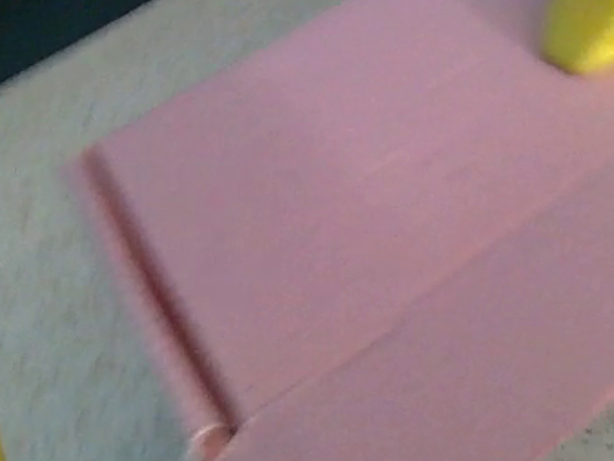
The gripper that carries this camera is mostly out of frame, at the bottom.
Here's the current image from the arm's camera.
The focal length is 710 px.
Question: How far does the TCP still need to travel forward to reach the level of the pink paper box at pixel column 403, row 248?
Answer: Roughly 64mm ahead of the tips.

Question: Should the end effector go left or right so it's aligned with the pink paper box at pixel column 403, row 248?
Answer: Right.

